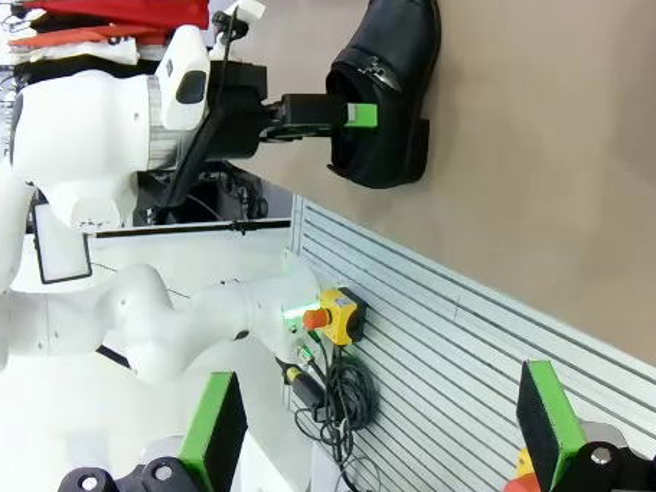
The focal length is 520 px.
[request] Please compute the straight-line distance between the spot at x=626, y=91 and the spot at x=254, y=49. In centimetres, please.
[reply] Roughly 73.6 centimetres.
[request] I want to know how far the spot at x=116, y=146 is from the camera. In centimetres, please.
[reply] The camera is 41.6 centimetres from the spot at x=116, y=146.
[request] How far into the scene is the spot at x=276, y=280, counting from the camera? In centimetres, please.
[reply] Maybe 103.6 centimetres.
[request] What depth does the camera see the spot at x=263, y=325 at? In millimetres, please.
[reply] 991 millimetres.
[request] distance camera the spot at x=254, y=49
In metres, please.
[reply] 0.931 metres or so.
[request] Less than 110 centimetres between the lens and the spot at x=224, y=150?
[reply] yes
